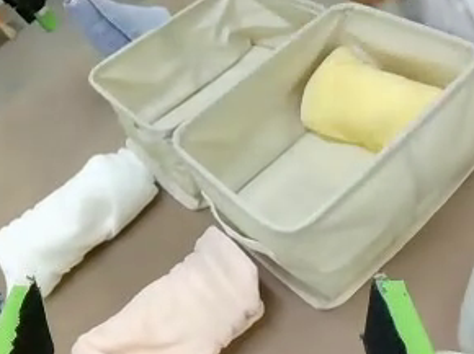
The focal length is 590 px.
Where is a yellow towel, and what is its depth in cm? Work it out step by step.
Position in the image: (355, 103)
Opposite edges: (349, 142), (381, 70)
Apparent span = sqrt((381 - 349)^2 + (142 - 70)^2) = 79 px
Actual span: about 9.1 cm
Distance from the camera = focal length * actual span / apparent span = 590 * 9.1 / 79 = 68.0 cm
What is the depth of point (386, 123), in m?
0.62
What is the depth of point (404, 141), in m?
0.51
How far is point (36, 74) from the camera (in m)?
3.27
